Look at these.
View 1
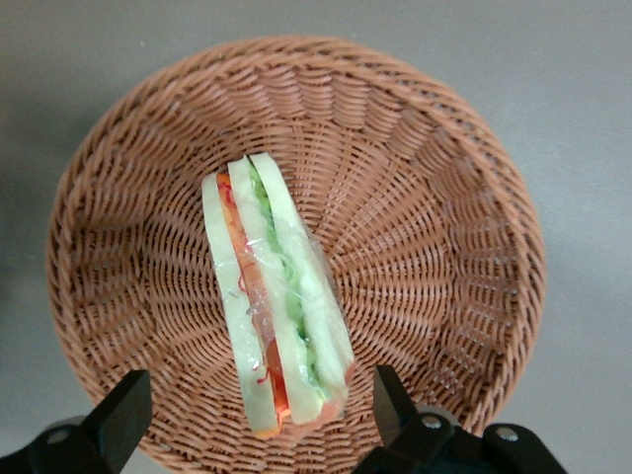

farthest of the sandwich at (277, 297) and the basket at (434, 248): the basket
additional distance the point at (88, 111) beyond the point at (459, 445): 5.9 inches
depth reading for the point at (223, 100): 8.5 inches
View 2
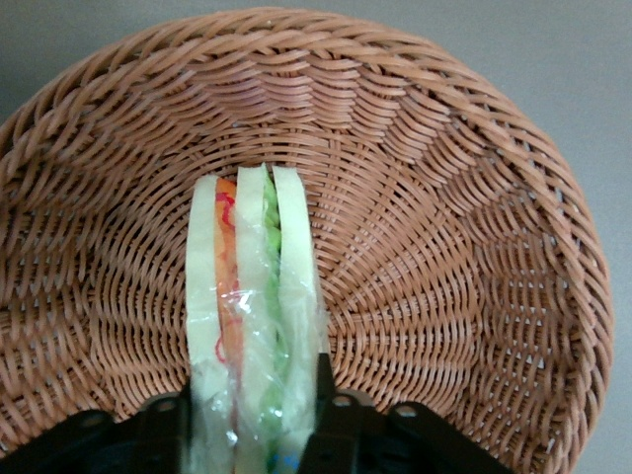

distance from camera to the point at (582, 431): 6.8 inches
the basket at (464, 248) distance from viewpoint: 7.8 inches
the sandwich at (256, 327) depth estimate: 5.2 inches
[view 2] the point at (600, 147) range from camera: 8.0 inches
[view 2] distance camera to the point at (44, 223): 6.9 inches
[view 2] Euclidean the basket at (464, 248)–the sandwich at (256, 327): 4.7 inches
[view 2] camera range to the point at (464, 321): 8.2 inches
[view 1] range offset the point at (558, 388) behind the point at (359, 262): 1.6 inches
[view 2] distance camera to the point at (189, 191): 7.5 inches
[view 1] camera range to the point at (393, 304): 10.4 inches
